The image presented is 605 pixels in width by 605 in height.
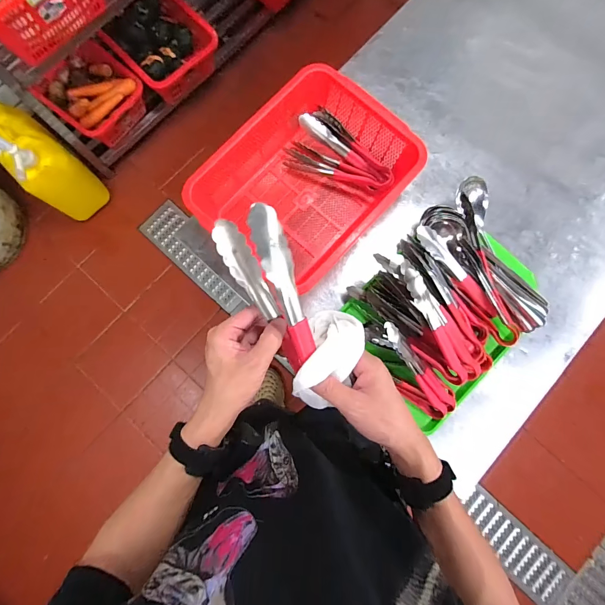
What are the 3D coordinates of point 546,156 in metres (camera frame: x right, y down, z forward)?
(0.532, -0.318, 0.737)

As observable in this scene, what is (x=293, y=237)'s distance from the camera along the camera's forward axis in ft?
2.370

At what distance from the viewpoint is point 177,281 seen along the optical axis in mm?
1496

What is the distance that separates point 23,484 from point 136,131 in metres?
1.936

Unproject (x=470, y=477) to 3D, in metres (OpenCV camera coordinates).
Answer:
(0.336, 0.352, 0.677)

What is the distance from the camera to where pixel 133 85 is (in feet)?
4.349

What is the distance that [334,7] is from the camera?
1.645m

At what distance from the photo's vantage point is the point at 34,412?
74.41 inches

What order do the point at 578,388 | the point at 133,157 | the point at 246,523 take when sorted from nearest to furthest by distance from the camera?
the point at 246,523, the point at 133,157, the point at 578,388

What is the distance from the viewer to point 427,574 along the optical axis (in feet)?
0.978

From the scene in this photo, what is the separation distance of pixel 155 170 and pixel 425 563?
5.500 ft

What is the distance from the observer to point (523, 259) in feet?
2.396

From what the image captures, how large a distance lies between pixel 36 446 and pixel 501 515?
2.397 meters

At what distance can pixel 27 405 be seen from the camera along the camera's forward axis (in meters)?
1.875

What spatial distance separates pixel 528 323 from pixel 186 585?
69.9 centimetres

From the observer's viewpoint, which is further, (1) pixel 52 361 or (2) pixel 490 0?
(1) pixel 52 361

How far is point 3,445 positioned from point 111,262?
1.236 m

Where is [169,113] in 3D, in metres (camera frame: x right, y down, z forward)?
(-0.613, -0.867, 1.551)

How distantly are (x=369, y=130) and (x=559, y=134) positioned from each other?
0.454 m

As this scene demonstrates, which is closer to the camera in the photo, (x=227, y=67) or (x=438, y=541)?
(x=438, y=541)

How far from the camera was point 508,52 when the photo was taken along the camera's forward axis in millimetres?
880

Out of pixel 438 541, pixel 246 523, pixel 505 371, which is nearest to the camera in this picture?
pixel 246 523

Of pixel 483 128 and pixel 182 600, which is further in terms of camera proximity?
pixel 483 128
